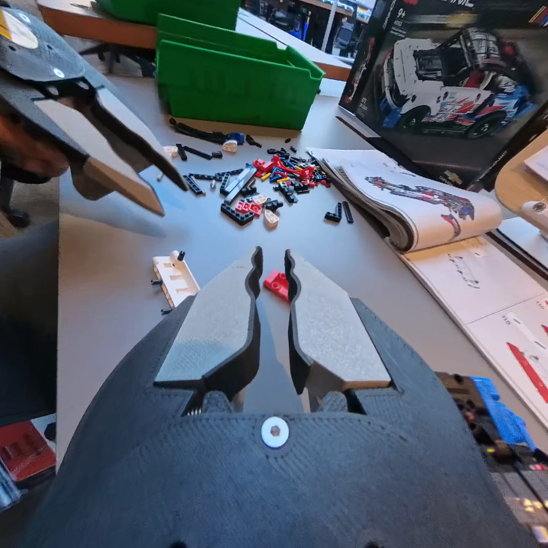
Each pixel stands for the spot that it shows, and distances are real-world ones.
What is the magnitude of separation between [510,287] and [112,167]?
47.3 centimetres

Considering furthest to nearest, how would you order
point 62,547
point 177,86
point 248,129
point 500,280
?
point 248,129 → point 177,86 → point 500,280 → point 62,547

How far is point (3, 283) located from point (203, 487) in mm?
324

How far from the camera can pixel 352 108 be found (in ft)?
2.14

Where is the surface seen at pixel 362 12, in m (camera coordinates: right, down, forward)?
(1.020, -2.998, 2.638)

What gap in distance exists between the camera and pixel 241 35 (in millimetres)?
498

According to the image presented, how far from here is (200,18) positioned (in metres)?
0.51

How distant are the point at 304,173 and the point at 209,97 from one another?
0.744ft

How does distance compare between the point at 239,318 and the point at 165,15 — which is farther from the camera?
the point at 165,15

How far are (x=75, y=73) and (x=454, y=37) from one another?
0.61 m

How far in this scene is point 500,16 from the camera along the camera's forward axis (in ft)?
1.19

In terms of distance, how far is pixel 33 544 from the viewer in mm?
39

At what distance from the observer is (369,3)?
2300 mm

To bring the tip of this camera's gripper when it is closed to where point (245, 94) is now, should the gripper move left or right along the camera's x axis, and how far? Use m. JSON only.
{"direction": "left", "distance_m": 0.051}

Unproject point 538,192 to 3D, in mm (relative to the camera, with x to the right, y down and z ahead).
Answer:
(374, -115, 325)

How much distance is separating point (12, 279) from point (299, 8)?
357.4 centimetres

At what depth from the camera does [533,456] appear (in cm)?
13.2

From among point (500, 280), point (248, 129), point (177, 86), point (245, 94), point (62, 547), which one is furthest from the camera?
point (248, 129)

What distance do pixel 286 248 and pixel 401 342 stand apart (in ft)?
0.69

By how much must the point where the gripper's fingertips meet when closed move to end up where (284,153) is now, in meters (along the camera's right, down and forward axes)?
(0.019, -0.203, 0.259)

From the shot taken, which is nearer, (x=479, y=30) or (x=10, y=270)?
(x=10, y=270)

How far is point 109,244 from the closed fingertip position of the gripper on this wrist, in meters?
0.18

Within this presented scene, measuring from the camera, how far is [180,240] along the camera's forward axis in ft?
0.82

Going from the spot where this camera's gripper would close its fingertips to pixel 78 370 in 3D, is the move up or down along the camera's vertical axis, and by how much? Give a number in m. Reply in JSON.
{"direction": "down", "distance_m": 0.081}

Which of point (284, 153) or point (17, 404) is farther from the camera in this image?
point (284, 153)

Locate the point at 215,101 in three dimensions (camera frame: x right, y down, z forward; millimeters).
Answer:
(-106, -312, 416)

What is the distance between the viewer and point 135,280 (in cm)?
21.0
